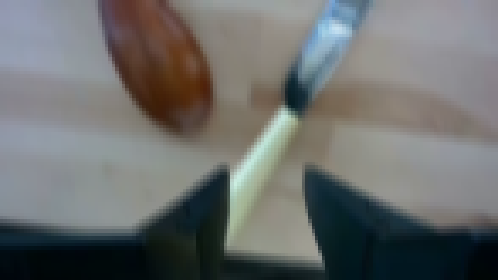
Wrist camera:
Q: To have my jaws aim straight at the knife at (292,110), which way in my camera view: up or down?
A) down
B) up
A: B
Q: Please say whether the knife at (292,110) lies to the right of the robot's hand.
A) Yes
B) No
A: A
